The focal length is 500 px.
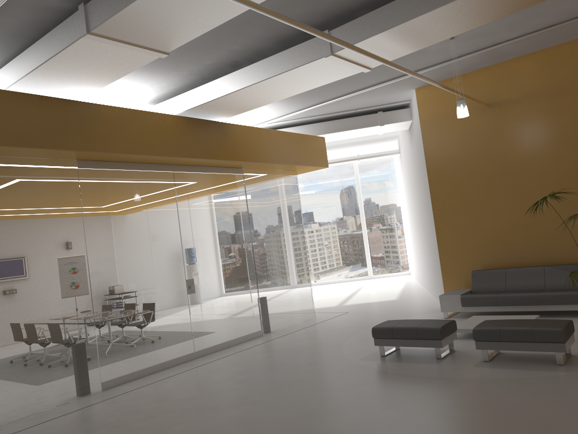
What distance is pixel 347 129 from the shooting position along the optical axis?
457 inches

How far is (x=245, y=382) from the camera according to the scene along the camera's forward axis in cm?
647

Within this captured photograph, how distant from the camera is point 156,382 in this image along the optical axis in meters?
7.08

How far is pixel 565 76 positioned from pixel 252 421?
302 inches

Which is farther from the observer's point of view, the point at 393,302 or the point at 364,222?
the point at 364,222

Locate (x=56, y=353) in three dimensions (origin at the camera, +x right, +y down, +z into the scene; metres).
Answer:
(-3.06, 1.79, 6.59)

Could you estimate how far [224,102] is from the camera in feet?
25.8

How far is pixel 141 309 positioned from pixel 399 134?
10.0m

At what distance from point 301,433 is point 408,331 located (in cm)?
256

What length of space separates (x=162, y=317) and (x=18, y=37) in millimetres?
4411

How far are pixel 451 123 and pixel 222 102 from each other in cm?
468

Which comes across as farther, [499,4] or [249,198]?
[249,198]

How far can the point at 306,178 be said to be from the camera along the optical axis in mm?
18699

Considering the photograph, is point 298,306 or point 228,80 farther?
point 298,306

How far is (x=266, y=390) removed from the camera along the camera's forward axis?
19.8 ft

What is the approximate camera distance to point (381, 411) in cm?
481

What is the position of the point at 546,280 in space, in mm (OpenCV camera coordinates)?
(4363, 1075, 8476)

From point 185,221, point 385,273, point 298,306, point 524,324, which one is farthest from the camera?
point 385,273

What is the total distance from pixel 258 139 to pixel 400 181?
854 cm

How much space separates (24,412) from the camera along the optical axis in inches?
244

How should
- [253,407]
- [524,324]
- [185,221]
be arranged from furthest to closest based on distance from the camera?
[185,221] → [524,324] → [253,407]

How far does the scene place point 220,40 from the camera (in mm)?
6679

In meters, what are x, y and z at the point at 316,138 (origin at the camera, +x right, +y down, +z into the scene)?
(0.62, -1.74, 11.13)
